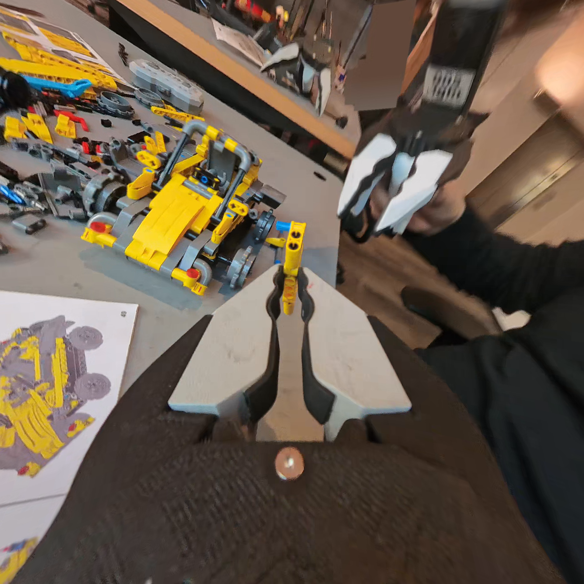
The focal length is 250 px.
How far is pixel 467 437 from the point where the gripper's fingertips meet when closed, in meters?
0.114

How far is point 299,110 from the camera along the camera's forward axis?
0.544 m

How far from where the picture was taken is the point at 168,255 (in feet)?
0.558

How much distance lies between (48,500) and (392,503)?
13.2cm

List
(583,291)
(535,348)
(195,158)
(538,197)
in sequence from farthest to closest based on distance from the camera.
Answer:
1. (538,197)
2. (583,291)
3. (535,348)
4. (195,158)

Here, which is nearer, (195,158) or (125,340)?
(125,340)

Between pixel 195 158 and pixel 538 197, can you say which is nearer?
pixel 195 158

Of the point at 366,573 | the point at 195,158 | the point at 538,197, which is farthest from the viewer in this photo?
the point at 538,197

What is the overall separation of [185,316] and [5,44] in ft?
1.423

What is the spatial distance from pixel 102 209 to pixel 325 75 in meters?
0.616

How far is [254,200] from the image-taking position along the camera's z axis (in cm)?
23.7

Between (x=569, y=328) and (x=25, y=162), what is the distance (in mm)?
509

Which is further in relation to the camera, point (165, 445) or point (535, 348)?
point (535, 348)

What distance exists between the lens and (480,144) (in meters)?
4.310

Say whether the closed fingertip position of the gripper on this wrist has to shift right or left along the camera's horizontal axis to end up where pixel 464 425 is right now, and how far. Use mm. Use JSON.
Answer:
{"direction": "right", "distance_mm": 43}

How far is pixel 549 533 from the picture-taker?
0.161m

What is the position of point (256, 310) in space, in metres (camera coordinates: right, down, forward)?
(-0.014, 0.007, 0.098)

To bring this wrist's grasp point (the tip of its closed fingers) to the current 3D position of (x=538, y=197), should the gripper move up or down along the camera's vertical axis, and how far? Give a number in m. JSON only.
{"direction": "up", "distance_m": 1.731}

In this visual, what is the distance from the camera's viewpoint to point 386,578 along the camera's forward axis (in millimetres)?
37

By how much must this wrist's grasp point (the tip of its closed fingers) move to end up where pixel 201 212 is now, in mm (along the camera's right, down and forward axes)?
(-70, -47, 38)

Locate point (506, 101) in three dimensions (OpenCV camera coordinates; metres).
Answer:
(3.443, -3.062, 3.936)

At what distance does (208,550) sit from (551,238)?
604.2 cm

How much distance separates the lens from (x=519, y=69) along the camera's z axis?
383.6 cm

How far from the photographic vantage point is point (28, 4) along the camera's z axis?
40.5cm

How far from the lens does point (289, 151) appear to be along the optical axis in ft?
1.859

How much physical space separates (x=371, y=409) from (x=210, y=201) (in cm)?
19.0

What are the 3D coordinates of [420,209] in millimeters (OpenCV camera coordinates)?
(148, -94, 281)
